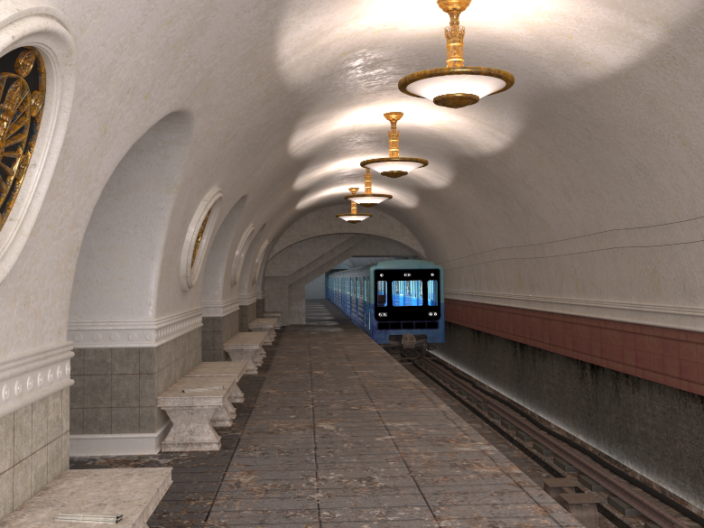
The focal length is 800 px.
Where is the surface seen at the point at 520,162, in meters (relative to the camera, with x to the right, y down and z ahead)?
(2.54, -1.53, 12.05)

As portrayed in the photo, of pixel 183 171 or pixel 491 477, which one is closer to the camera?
pixel 491 477

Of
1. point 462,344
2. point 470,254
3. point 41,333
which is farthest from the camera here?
point 462,344

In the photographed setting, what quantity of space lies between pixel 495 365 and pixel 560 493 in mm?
9033

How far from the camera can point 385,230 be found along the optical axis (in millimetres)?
26188

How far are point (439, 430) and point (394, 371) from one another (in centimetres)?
535

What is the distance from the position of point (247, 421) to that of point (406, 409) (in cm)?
195

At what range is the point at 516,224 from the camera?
14.6 meters

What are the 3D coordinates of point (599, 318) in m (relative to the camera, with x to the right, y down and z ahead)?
(3.51, 0.76, 11.40)

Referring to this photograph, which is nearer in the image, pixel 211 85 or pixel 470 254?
pixel 211 85

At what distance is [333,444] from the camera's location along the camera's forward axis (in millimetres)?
7706

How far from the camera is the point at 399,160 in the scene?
11268 mm

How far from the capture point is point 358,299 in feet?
91.3

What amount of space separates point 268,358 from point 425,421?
25.1ft

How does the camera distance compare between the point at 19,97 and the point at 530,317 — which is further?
the point at 530,317

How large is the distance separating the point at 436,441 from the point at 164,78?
4.49 m

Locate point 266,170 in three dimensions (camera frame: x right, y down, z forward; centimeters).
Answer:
(-127, -140, 1187)

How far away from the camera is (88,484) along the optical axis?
428 centimetres

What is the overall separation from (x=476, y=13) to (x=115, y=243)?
3931 mm

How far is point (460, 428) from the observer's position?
8.46 m

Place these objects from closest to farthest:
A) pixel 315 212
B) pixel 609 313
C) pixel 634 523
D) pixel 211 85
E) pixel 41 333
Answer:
pixel 41 333 < pixel 211 85 < pixel 634 523 < pixel 609 313 < pixel 315 212

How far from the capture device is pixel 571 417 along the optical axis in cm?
1310

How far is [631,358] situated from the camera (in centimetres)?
1041
